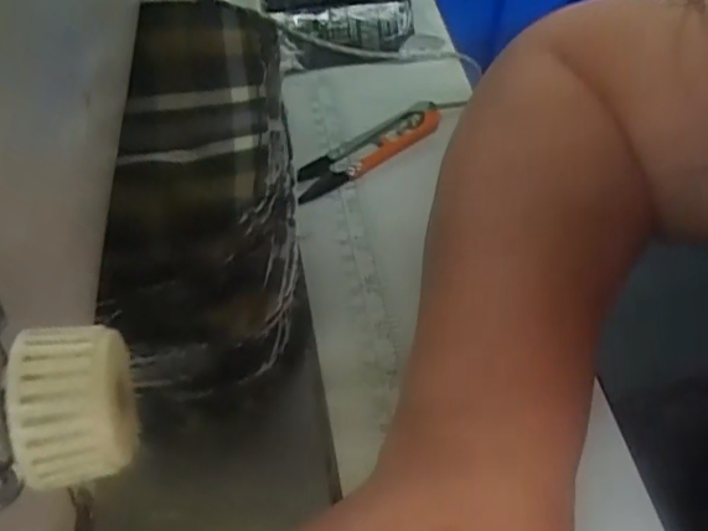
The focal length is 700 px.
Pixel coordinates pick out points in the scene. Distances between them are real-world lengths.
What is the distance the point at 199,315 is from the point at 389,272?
141 mm

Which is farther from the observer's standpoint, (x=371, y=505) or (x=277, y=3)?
(x=277, y=3)

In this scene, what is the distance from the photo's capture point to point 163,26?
0.888ft

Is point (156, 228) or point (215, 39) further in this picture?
point (215, 39)

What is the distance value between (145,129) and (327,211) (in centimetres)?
13.2

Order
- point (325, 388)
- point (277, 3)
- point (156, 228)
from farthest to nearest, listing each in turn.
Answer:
point (277, 3)
point (325, 388)
point (156, 228)

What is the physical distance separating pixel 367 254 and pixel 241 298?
13.2 cm

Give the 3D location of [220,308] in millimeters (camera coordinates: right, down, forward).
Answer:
(-42, 13, 220)

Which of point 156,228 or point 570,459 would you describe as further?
point 570,459

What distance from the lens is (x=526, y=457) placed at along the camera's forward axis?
0.731ft

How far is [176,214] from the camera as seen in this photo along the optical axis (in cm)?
21.2

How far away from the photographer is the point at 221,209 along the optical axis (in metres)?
0.213

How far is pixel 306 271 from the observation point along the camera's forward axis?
0.339 meters

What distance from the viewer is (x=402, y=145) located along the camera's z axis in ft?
1.291

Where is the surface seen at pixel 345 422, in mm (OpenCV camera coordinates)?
(-4, 66, 295)

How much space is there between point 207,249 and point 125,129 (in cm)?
6.8

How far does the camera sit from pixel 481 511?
20.6 cm

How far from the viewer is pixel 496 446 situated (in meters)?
0.223

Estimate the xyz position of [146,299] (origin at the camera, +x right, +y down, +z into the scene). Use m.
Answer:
(-0.062, 0.010, 0.213)

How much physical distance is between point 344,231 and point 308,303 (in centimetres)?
5.1

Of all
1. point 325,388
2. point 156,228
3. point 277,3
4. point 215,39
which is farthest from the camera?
point 277,3

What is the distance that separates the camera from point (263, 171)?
0.225 metres

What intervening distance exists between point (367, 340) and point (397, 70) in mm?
196
